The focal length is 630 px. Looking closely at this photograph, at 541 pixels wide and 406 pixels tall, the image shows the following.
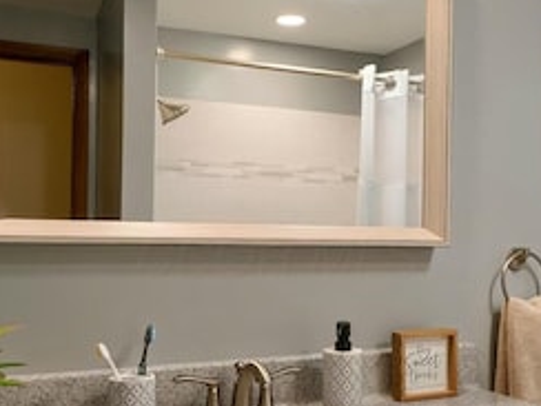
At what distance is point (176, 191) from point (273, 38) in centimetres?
39

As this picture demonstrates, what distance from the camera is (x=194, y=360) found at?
1.23 m

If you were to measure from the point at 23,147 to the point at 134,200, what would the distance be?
213 mm

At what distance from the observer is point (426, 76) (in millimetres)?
1458

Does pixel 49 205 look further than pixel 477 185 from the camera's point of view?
No

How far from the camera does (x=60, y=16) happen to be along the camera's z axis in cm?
119

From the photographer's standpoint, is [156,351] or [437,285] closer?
[156,351]

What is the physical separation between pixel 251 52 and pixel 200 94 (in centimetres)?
14

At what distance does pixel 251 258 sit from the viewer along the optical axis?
1298 mm

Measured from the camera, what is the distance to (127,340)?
1.19m

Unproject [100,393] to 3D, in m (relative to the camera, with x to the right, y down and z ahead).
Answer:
(-0.31, 0.35, 1.13)

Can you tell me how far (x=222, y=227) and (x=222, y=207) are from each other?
4cm

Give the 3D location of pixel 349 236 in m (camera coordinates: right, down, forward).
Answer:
(0.17, 0.08, 1.35)

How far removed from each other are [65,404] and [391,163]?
84 cm

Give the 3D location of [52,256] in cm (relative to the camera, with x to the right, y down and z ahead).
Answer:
(-40, 10, 115)

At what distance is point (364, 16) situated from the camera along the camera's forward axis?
142 cm

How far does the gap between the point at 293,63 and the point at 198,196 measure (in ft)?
1.16

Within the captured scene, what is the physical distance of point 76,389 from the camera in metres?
1.11

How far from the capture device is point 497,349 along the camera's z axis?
4.88 feet

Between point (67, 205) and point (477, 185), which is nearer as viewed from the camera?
point (67, 205)

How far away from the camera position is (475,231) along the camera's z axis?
59.2 inches
